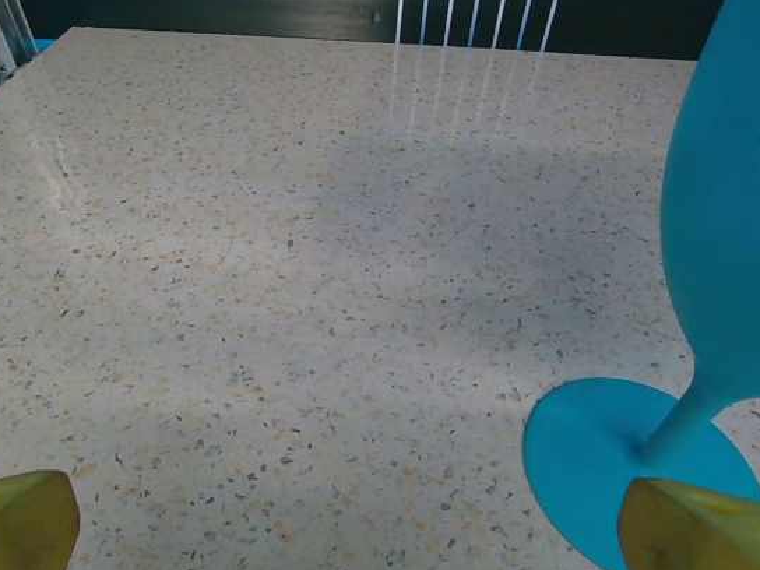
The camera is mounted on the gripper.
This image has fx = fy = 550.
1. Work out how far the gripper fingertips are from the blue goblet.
12.6 cm
